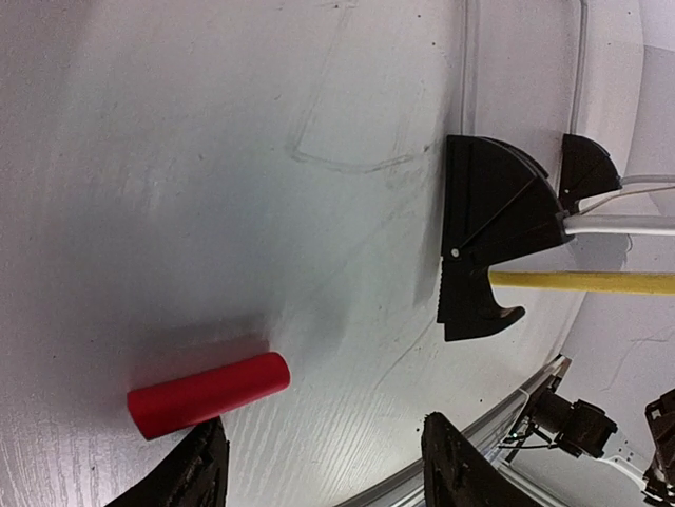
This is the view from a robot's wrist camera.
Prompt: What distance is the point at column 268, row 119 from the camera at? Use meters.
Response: 0.073 meters

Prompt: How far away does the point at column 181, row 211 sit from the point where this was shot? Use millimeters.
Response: 69 millimeters

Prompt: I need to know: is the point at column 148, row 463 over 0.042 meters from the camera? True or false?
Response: true

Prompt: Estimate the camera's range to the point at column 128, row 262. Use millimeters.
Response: 64 millimeters

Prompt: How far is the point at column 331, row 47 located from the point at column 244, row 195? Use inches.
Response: 1.6 inches

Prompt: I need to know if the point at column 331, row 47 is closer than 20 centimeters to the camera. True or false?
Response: true

